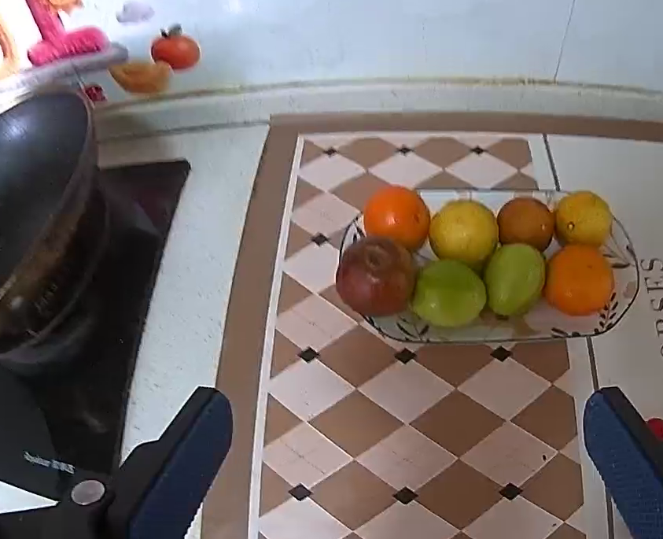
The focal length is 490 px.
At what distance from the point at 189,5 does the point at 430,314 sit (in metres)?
0.41

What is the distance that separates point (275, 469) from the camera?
1.241ft

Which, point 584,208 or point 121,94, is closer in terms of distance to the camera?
point 584,208

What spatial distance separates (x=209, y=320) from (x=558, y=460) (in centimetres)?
34.1

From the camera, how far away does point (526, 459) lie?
0.35 m

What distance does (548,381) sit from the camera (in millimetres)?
380

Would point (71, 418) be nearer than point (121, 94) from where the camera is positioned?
Yes

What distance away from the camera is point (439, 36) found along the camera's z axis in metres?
0.48

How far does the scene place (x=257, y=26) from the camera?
0.48 m

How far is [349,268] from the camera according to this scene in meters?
0.38

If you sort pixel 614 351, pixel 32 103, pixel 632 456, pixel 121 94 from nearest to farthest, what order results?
1. pixel 632 456
2. pixel 614 351
3. pixel 32 103
4. pixel 121 94

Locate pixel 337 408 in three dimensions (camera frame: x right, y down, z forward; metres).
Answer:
(0.003, 0.118, 0.398)

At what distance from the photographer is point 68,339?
0.46 metres

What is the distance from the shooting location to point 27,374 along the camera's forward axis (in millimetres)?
450

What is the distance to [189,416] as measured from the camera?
0.340ft

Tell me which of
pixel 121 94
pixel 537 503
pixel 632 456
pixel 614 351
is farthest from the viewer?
pixel 121 94

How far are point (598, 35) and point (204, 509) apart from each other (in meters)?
0.62

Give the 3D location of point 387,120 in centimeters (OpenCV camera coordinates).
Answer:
(6.5, -18.0, 56.2)

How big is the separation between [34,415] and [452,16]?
612mm

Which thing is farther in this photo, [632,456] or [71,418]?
[71,418]

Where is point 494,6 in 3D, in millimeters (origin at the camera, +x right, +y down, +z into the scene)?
(163, -278, 432)

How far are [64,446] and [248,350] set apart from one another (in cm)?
22.0

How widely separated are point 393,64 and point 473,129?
0.407ft
